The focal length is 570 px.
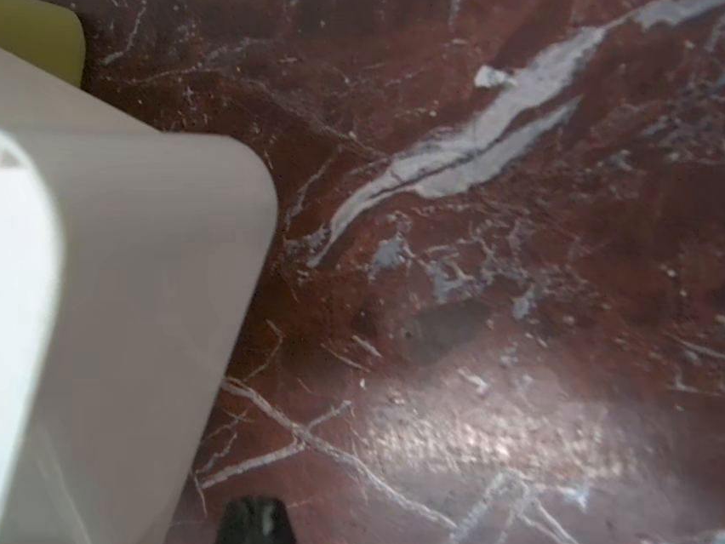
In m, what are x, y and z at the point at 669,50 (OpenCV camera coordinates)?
(0.071, -0.051, 0.150)

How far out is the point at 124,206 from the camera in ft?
0.248

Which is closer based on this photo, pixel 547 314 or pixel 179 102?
pixel 547 314

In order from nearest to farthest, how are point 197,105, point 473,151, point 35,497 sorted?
1. point 35,497
2. point 473,151
3. point 197,105

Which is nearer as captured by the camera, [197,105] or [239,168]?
[239,168]

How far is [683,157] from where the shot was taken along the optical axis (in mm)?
153

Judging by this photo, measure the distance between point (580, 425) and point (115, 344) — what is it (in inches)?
5.17

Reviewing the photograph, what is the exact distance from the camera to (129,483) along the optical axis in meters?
0.108

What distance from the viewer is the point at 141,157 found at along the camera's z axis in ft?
0.275

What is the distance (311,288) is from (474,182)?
2.43 inches

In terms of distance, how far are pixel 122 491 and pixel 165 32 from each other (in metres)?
0.158

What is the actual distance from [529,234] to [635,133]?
34 mm

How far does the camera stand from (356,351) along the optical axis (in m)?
0.193

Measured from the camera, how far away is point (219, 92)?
19.7 cm

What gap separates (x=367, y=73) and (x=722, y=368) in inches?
4.48

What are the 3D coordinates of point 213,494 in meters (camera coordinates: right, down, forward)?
(-0.059, 0.079, 0.224)

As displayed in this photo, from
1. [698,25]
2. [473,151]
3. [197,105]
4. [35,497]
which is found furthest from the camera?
[197,105]

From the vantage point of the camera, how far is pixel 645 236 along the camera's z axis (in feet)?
0.522

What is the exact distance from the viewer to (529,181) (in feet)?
0.544

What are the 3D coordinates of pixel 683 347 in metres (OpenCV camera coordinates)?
(0.075, 0.016, 0.161)

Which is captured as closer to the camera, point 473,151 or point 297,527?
point 473,151

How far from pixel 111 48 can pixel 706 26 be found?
0.638ft

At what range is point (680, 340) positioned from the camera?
16.1 centimetres
